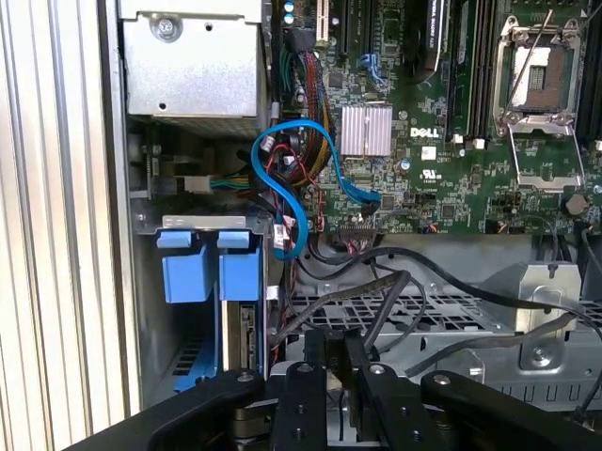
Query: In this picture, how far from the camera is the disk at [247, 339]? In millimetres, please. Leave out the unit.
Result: 215
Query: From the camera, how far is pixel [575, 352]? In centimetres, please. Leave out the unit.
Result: 28.8
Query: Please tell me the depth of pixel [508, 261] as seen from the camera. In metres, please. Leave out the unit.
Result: 0.372
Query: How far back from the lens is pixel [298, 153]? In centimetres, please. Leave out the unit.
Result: 29.2
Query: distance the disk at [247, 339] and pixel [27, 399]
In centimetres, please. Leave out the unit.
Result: 29.8
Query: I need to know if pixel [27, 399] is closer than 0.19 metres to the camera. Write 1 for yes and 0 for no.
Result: 0
